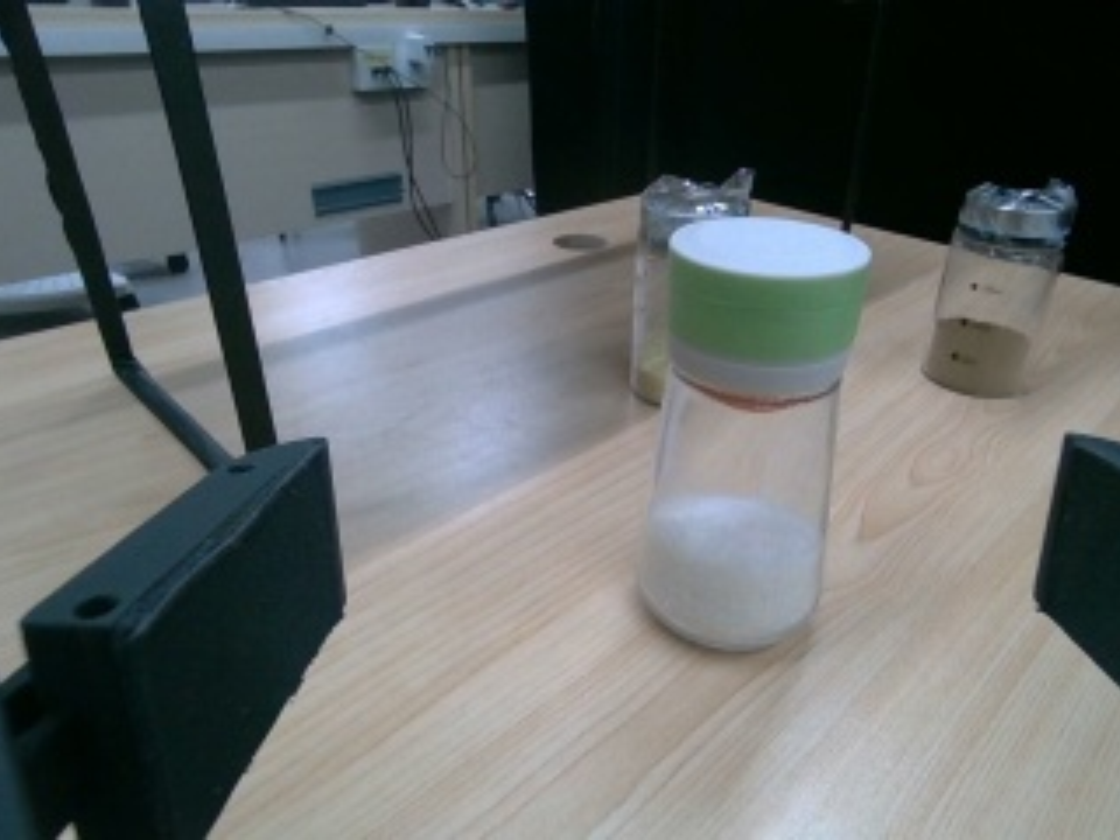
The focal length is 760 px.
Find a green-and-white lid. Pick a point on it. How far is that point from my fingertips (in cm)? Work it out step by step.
Where the fingertips would meet: pixel (670, 473), depth ≈ 11.4 cm
Green-and-white lid: pixel (768, 278), depth ≈ 21.3 cm
Ahead = object depth - fingertip depth = 21.3 - 11.4 = 9.9 cm
Right of the fingertips ≈ 3.6 cm
Down from the fingertips ≈ -4.8 cm
Straight-line distance = √(ahead² + right² + down²) = √(9.9² + 3.6² + (-4.8)²) = 11.6 cm
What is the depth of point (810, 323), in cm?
22.1
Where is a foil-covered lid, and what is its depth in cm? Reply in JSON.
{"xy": [1009, 215], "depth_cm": 44.7}
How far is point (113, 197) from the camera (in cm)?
145.5
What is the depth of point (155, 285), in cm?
213.3
